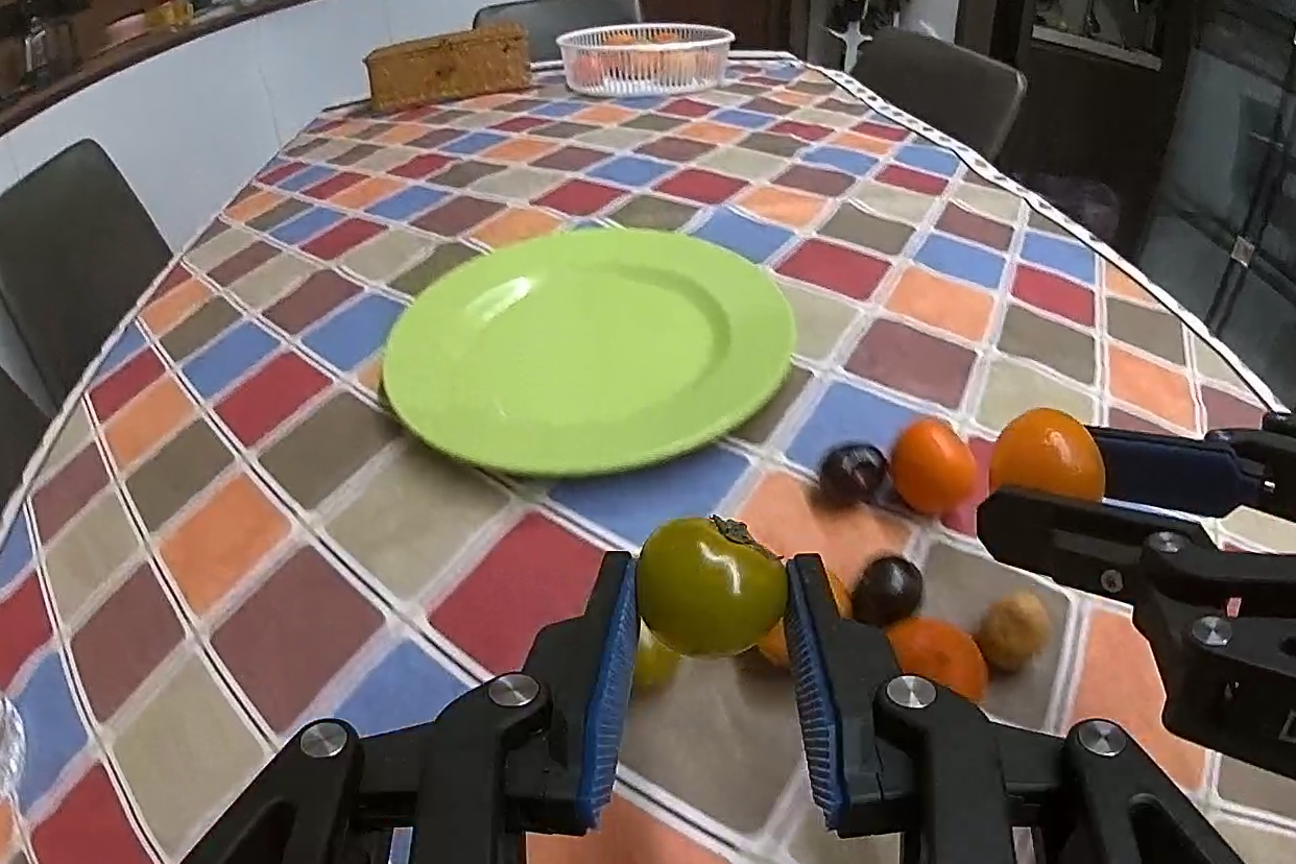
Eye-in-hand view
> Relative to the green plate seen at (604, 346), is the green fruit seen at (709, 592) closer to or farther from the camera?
Closer.
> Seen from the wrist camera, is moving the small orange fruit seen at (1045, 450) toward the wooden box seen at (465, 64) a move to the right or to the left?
Left.
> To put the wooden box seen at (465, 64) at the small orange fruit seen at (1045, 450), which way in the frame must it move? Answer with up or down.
Down.
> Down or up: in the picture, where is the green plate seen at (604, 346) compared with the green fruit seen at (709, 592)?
Up.
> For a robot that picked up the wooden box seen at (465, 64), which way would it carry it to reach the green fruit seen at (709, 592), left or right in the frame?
Right.
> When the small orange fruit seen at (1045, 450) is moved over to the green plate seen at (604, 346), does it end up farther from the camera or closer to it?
Farther.
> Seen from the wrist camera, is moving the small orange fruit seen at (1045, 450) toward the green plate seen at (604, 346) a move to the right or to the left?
Left.
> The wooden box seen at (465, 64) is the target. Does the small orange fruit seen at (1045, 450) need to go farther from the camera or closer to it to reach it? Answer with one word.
Farther.
